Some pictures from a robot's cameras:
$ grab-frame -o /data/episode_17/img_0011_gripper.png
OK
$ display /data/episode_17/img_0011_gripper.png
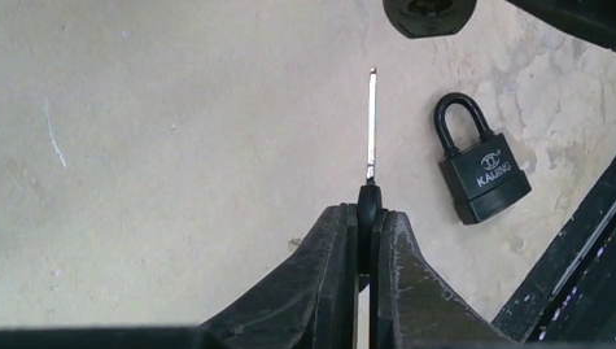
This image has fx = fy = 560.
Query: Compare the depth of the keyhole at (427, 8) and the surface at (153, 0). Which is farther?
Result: surface at (153, 0)
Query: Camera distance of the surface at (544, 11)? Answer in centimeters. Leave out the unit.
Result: 16.2
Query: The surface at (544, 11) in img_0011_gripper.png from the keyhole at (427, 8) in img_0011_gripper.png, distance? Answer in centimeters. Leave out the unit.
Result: 4.6
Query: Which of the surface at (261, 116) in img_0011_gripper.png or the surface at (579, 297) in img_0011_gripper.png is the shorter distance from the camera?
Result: surface at (261, 116) in img_0011_gripper.png
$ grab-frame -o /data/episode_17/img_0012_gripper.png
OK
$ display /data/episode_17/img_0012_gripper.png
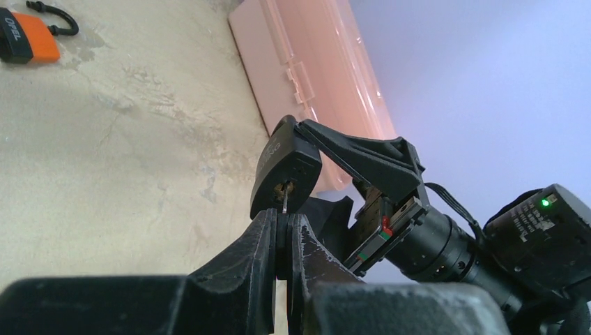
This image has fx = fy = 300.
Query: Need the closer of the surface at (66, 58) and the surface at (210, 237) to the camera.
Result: surface at (66, 58)
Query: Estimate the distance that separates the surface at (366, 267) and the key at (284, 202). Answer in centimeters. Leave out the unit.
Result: 8.4
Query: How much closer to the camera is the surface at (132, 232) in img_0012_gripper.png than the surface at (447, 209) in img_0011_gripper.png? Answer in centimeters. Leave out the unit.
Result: 6.8
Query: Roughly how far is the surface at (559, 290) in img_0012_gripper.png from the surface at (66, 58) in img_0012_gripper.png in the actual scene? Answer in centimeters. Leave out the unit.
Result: 48.7
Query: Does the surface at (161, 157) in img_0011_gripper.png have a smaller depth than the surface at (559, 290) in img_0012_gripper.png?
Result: no
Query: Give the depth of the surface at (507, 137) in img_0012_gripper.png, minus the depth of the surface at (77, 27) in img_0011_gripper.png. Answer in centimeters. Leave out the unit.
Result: 28.0
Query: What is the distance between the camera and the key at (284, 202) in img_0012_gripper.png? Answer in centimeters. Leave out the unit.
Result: 17.3
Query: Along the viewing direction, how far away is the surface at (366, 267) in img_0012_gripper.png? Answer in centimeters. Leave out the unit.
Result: 21.1
